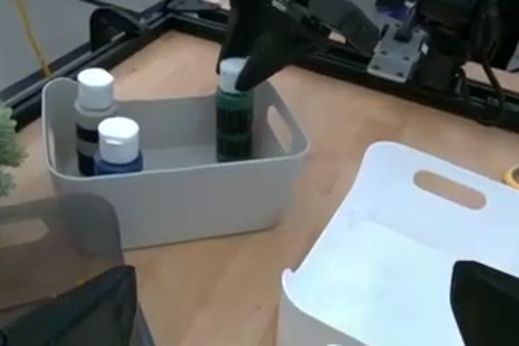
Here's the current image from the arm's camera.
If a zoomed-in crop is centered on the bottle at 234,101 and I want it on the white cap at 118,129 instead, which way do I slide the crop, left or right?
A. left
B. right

A. left

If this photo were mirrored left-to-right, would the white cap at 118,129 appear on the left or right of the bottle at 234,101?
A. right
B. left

A. right

